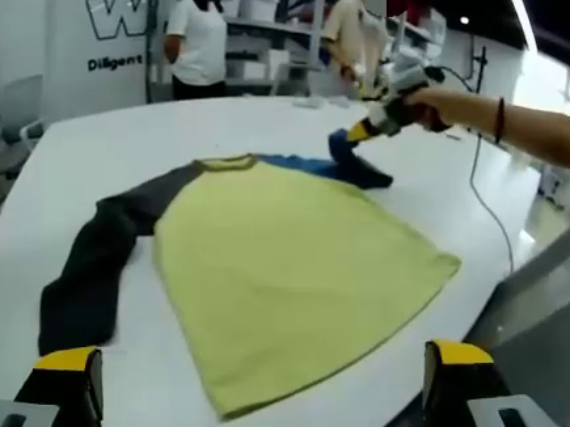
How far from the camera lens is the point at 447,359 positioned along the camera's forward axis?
0.081 m

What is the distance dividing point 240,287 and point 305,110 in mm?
957

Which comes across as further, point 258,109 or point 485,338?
point 258,109

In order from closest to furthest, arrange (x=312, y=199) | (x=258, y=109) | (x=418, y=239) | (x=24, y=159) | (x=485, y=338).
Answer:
(x=485, y=338) → (x=418, y=239) → (x=312, y=199) → (x=258, y=109) → (x=24, y=159)

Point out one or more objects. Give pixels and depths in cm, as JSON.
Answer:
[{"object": "white table", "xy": [96, 143], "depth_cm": 58.8}, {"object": "yellow shirt", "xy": [286, 282], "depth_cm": 29.4}]

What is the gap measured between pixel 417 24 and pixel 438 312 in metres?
5.433

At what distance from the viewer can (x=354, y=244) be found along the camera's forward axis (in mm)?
368

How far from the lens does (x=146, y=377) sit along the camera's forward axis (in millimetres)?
179

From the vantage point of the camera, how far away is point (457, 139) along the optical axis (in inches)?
49.68

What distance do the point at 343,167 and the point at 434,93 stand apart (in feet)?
0.752

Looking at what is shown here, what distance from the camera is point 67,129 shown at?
690mm

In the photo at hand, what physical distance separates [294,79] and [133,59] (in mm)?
1510

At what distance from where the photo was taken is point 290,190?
0.471m

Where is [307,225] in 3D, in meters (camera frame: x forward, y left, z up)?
(0.390, -0.031, -0.017)

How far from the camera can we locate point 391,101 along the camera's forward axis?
15.92 inches

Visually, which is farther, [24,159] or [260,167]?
[24,159]

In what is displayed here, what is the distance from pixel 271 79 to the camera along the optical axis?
237.8cm

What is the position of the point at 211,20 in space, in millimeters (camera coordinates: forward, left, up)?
(1332, 406, 1161)
